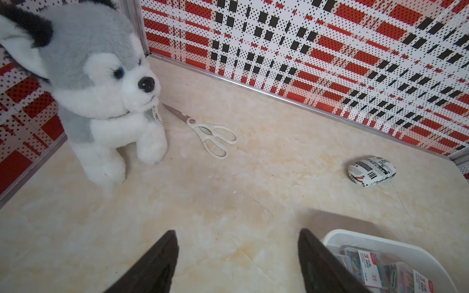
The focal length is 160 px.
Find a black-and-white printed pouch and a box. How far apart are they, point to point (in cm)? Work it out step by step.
Black-and-white printed pouch: at (372, 171), depth ≈ 40.6 cm
Box: at (380, 241), depth ≈ 28.2 cm
Offset across the image ≈ 12.8 cm
Depth offset = 40.6 − 28.2 = 12.4 cm
Distance = √(offset across the image² + depth offset²) = √(12.8² + 12.4²) = 17.8 cm
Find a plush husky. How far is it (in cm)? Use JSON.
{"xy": [101, 76], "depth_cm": 16.6}
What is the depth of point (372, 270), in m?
0.289
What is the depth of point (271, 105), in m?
0.505
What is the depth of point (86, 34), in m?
0.149
